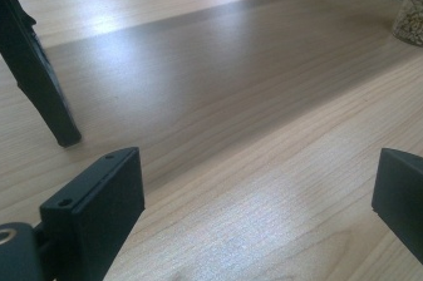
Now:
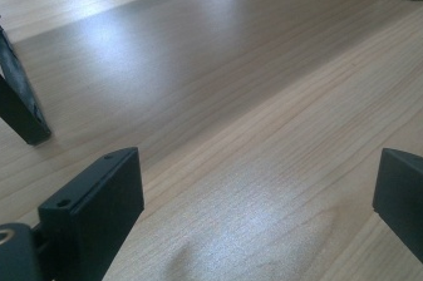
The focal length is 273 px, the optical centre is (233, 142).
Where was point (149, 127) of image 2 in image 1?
[175, 140]
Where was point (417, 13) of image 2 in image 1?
[422, 58]
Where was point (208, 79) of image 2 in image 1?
[231, 100]
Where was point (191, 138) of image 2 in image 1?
[214, 154]
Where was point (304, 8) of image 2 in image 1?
[319, 43]
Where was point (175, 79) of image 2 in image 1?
[199, 97]
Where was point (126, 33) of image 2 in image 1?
[152, 49]
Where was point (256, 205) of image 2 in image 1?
[275, 221]
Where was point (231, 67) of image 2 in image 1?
[252, 91]
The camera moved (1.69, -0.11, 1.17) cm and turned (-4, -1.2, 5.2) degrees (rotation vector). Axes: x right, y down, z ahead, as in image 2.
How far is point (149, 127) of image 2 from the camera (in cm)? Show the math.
Match in image 1: (175, 140)
Lens distortion: small
Corrected for the turn = (175, 140) rotated by (4, 1.2, -5.2) degrees = (180, 126)
Parallax in x = 180 - 149 = 31 px
Pixels from centre = 180 - 233 = -53 px
Depth = (focal length * move right - pixels from centre * move ahead) / parallax = (273 * 1.69 - (-53) * 1.17) / 31 = (461.37 - (-62.01)) / 31 = 523.38 / 31 = 16.9 cm
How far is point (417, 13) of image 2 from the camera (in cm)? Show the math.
Match in image 1: (422, 58)
Lens distortion: small
Corrected for the turn = (422, 58) rotated by (4, 1.2, -5.2) degrees = (426, 17)
Parallax in x = 426 - 417 = 9 px, too small to triangulate
Depth ~ 24.2 cm
